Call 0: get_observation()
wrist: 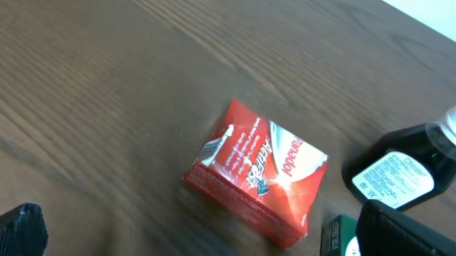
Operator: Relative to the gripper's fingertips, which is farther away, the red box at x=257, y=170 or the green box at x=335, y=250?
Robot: green box
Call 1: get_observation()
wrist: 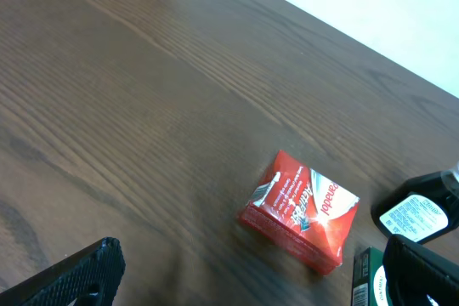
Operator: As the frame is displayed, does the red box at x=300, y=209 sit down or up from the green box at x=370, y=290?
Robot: up
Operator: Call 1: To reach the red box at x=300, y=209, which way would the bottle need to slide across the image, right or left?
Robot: left
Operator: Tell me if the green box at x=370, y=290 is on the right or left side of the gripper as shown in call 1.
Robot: right
